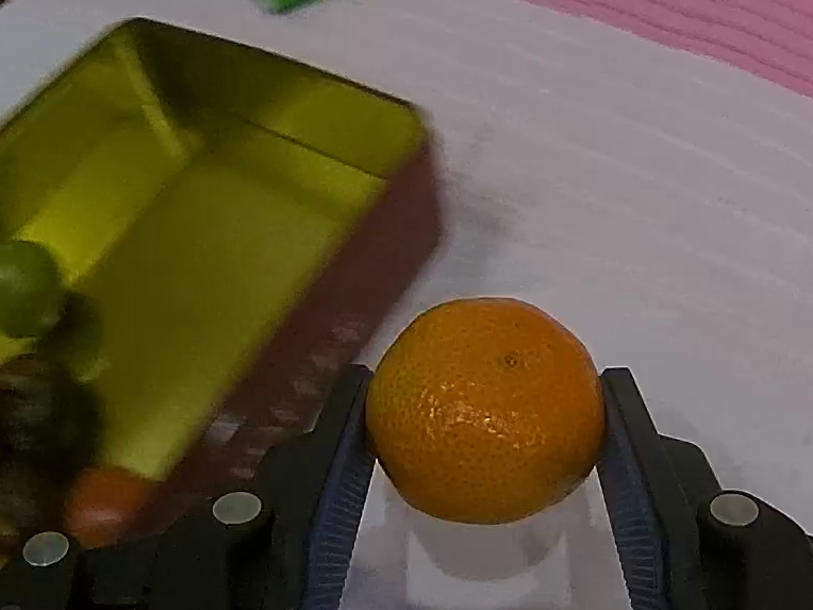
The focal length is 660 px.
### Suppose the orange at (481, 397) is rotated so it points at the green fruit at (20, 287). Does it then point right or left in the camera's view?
left

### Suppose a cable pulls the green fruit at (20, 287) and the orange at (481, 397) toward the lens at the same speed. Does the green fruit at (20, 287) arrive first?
no

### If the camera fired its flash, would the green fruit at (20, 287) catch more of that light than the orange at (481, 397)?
no

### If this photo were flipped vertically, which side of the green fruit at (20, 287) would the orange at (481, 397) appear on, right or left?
right

